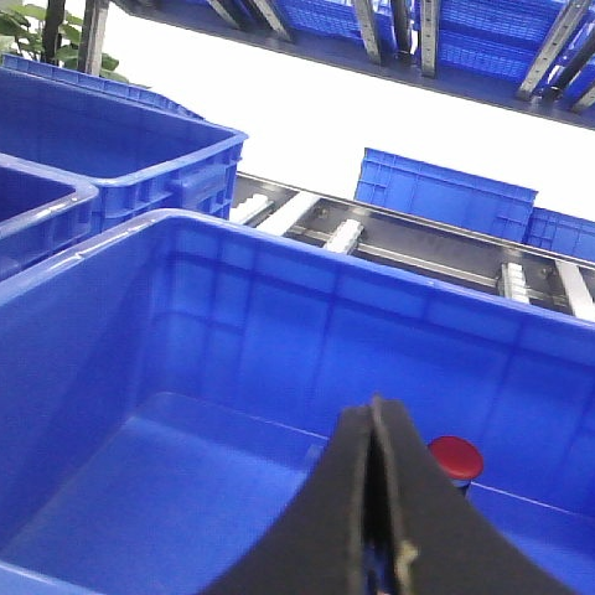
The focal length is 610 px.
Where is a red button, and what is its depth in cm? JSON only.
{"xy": [454, 453], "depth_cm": 41.0}
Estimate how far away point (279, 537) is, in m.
0.07
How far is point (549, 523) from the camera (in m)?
0.47
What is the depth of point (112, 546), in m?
0.37
